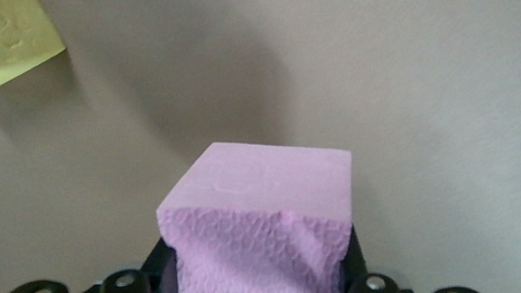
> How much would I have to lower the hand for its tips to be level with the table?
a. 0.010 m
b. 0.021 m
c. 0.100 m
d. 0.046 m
c
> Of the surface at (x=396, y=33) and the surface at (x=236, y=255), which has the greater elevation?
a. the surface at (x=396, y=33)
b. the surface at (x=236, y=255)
b
